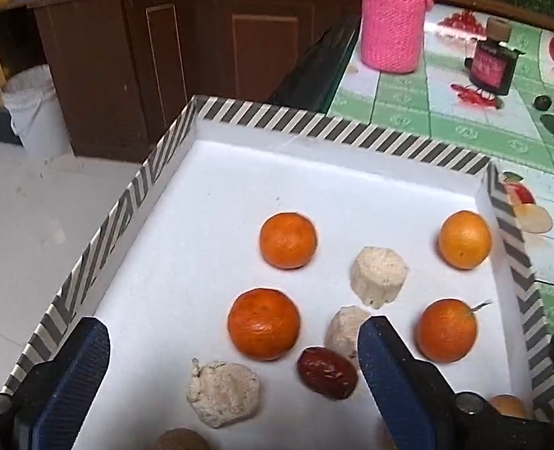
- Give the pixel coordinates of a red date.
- (x=326, y=373)
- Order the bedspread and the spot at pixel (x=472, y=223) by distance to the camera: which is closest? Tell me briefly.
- I can't spot any bedspread.
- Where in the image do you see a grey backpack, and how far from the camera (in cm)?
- No grey backpack in view, so I can't say.
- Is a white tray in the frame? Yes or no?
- Yes.
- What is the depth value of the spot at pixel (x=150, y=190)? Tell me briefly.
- The estimated depth of the spot at pixel (x=150, y=190) from the camera is 22.6 cm.
